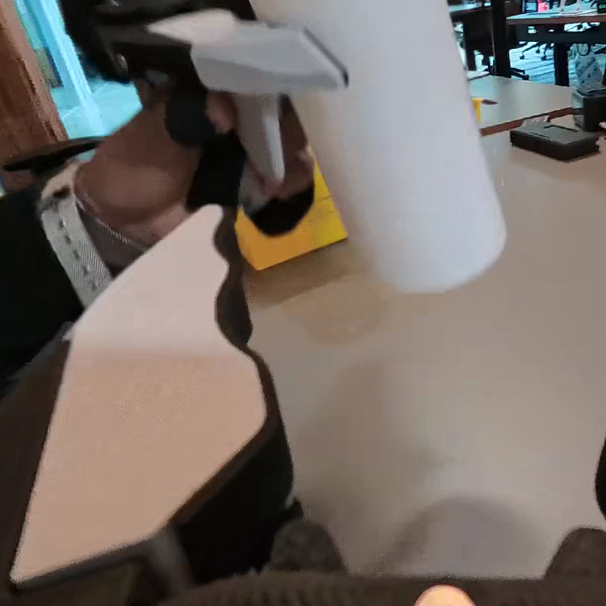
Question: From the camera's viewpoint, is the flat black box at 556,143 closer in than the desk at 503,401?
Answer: no

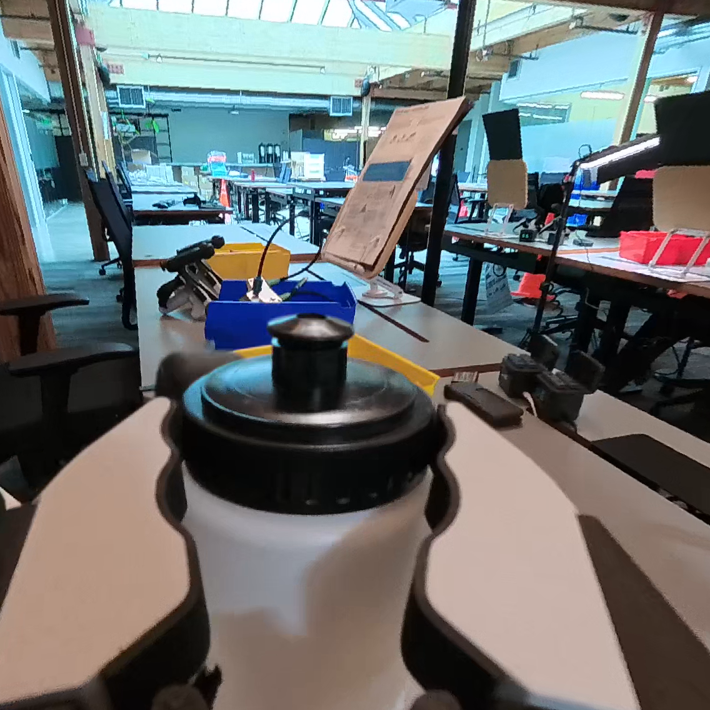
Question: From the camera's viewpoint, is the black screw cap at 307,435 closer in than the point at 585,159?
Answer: yes

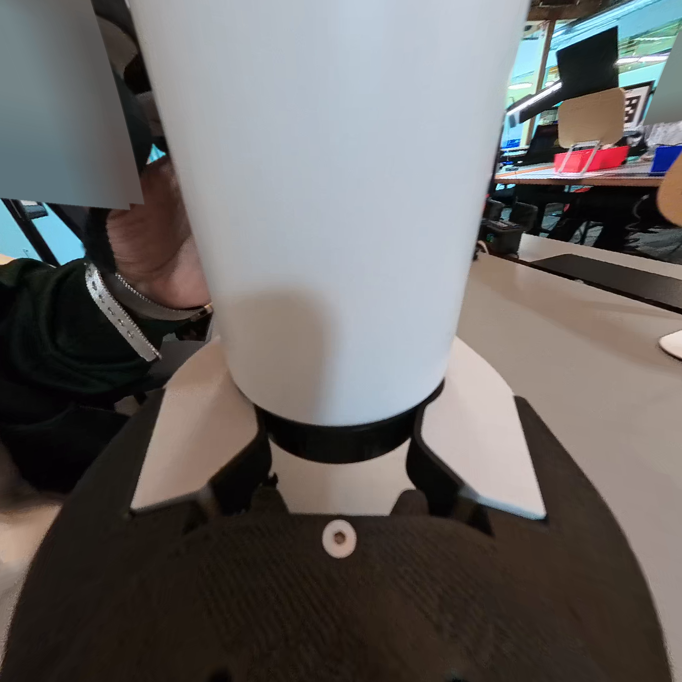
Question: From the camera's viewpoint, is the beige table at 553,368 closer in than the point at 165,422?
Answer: no

